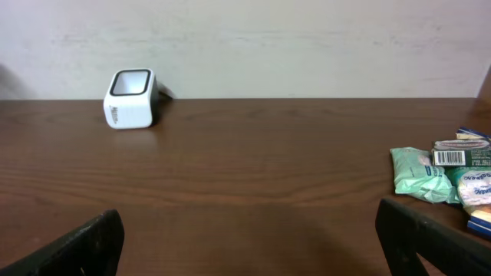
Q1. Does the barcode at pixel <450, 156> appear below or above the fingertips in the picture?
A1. above

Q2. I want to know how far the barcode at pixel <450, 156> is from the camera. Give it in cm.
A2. approximately 32.5 centimeters

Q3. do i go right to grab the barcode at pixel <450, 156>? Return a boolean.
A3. true

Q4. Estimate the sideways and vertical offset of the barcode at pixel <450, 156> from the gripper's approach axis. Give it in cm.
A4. 27.3 centimeters to the right / 8.8 centimeters down

